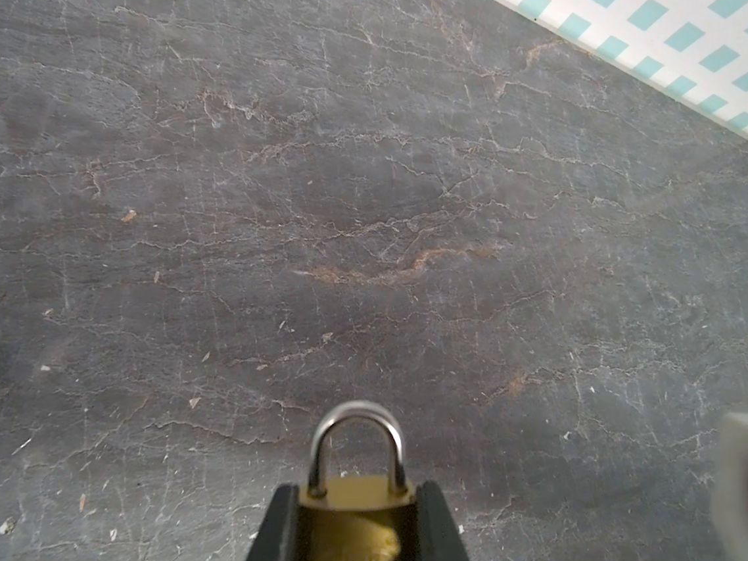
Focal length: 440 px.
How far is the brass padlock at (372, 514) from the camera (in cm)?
8.4
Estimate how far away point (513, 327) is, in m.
0.351
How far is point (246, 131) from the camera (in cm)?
31.6
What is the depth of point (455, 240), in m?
0.355
